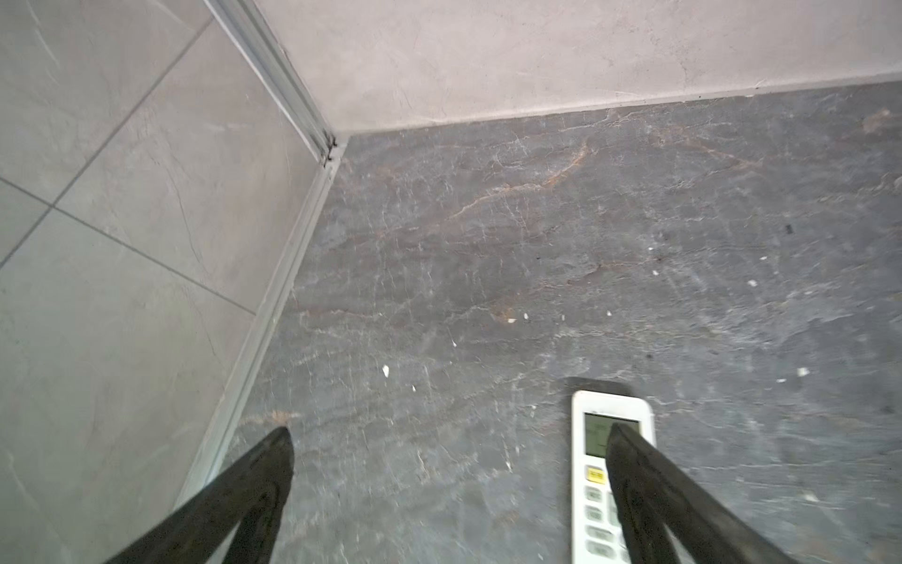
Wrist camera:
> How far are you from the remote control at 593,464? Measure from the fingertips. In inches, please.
Close to 7.7 in.
